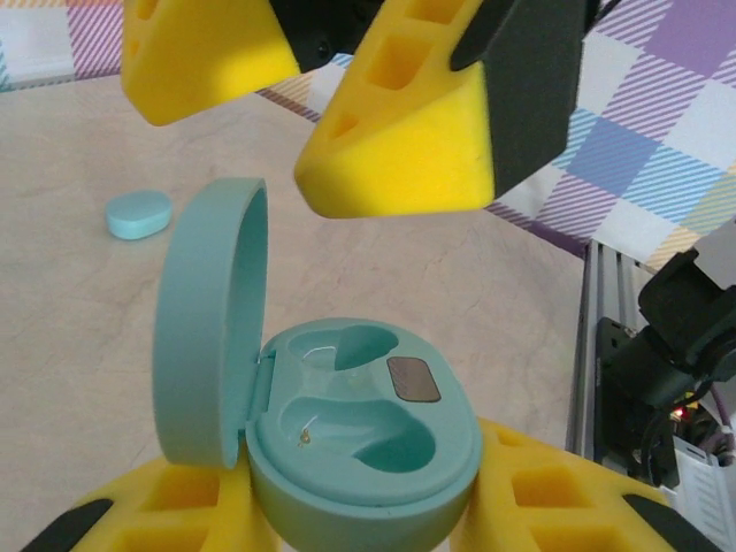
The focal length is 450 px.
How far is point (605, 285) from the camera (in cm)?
60.3
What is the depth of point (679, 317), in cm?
36.6
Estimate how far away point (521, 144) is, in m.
0.093
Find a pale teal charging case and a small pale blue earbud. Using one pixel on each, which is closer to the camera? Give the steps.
Pale teal charging case: pixel (362, 420), depth ≈ 7.8 cm
Small pale blue earbud: pixel (139, 213), depth ≈ 39.9 cm
Depths: 7.8 < 39.9
Answer: pale teal charging case
